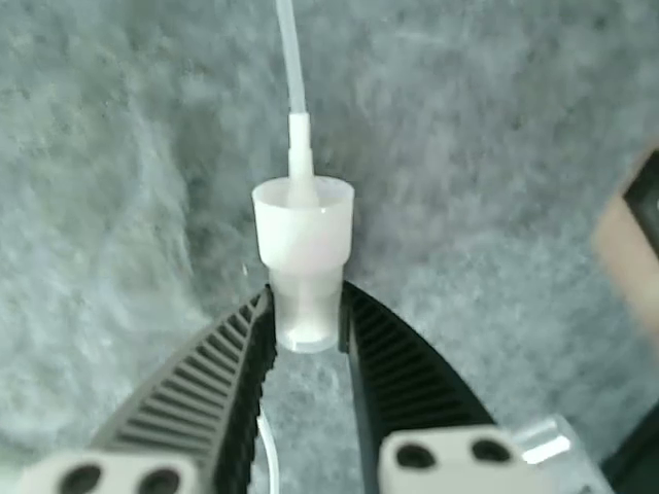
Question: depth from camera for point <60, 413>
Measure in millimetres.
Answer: approx. 154 mm

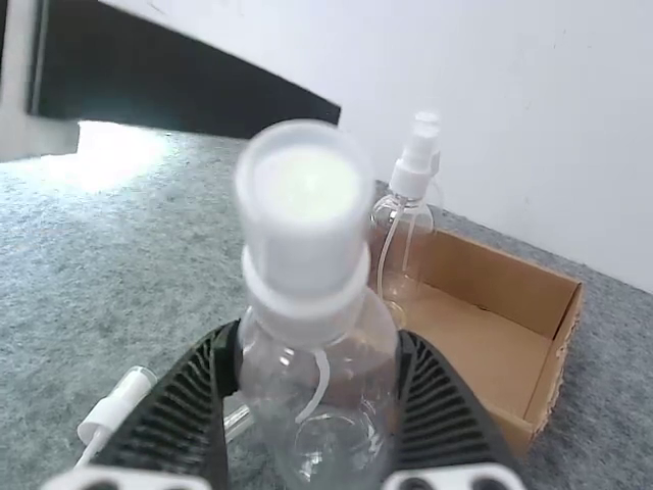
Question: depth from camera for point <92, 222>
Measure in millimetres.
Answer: approx. 425 mm

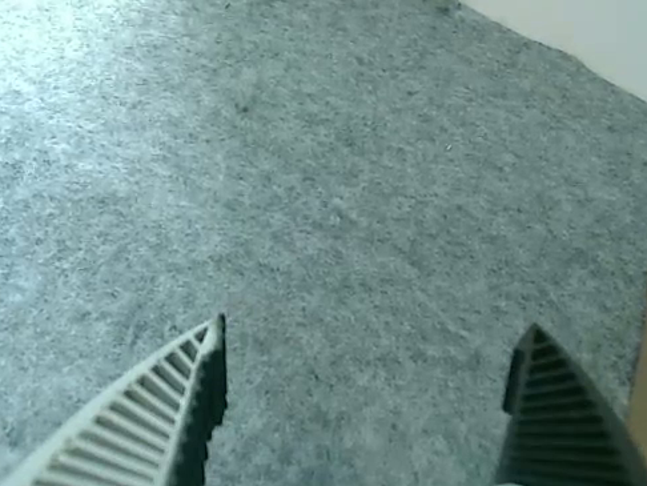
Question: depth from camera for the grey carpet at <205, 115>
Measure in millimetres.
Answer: approx. 305 mm

